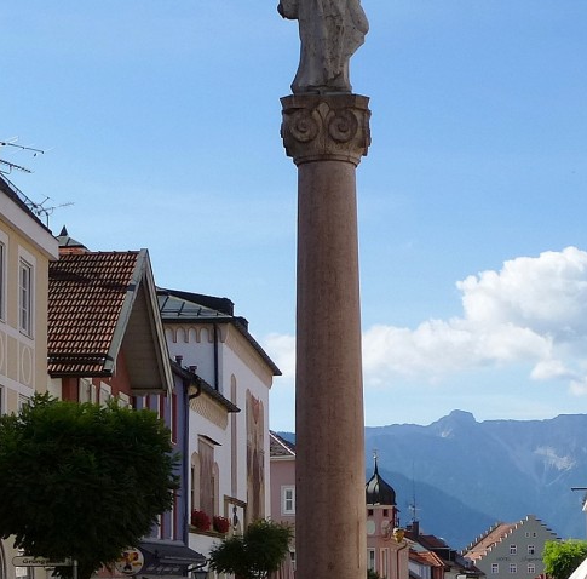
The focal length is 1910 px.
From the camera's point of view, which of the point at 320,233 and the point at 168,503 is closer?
the point at 320,233

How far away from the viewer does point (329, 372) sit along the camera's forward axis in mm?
14872

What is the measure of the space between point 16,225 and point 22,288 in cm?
200

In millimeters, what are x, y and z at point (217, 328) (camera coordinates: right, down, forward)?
(-2728, 1409, 68579)

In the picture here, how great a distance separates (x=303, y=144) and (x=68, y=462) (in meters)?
12.5

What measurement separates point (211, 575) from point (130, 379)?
1514 centimetres

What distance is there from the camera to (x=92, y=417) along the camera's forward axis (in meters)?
27.3

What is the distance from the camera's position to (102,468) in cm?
2680

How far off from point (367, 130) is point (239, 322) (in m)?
55.0

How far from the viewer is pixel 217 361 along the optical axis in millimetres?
68283

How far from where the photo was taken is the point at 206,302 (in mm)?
72907

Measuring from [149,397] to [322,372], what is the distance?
3810 centimetres

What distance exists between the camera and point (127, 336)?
48210 mm

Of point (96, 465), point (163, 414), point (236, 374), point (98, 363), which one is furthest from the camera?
point (236, 374)

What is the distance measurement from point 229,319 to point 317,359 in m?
53.8

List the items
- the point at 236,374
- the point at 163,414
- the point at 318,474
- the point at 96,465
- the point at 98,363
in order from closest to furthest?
the point at 318,474, the point at 96,465, the point at 98,363, the point at 163,414, the point at 236,374

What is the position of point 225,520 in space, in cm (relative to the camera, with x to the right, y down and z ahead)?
(-227, 776, 6446)

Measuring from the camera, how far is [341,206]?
15.2m

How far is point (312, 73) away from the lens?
15.6 meters

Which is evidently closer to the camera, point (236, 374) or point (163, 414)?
point (163, 414)

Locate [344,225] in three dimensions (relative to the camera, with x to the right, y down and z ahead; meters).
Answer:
(0.40, -0.51, 15.15)

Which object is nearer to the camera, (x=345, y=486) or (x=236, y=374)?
(x=345, y=486)

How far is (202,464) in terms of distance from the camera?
62991 millimetres
